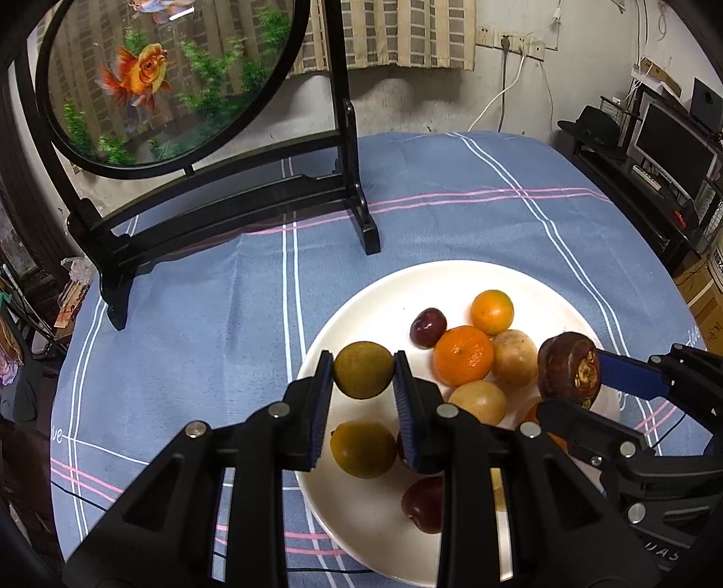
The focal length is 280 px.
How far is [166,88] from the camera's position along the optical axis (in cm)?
15.7

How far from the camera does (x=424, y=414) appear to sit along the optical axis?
0.077 metres

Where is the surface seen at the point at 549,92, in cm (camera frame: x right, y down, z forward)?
(77.2, -79.3, 72.5)

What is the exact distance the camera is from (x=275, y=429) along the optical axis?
69 millimetres

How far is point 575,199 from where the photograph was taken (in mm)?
309

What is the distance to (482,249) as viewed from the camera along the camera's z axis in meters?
0.271

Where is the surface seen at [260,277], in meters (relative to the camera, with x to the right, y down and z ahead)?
(-0.105, -0.009, 0.278)

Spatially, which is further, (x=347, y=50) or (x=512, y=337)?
(x=347, y=50)

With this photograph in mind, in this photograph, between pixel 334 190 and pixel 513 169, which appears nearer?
pixel 334 190

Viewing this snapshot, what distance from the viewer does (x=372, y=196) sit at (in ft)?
1.121

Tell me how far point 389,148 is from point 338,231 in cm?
19.6

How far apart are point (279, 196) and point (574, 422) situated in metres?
0.319

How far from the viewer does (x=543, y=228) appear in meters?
0.278

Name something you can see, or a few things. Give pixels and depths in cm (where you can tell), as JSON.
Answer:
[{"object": "white plate", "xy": [370, 299], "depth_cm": 21.7}, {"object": "black stand", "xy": [226, 198], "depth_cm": 27.5}, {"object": "dark brown mangosteen", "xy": [570, 371], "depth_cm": 9.0}, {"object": "monitor", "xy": [668, 149]}, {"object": "olive-green round fruit", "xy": [363, 369], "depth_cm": 10.6}]

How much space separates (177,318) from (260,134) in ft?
2.590

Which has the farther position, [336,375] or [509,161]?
[509,161]

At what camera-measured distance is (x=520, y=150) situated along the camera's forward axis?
0.393 m

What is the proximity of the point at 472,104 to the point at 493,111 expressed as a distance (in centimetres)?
8.3
